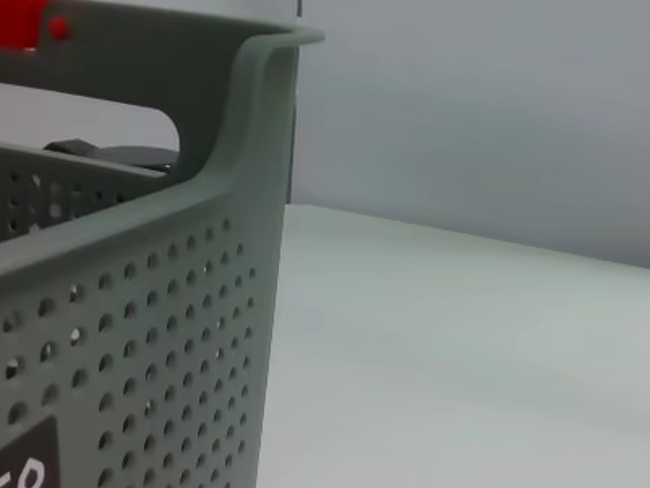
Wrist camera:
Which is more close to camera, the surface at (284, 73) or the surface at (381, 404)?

The surface at (284, 73)

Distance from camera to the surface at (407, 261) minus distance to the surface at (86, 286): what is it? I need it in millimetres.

Around 501mm

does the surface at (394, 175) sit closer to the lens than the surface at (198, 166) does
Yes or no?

No

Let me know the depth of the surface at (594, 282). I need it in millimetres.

Around 709mm

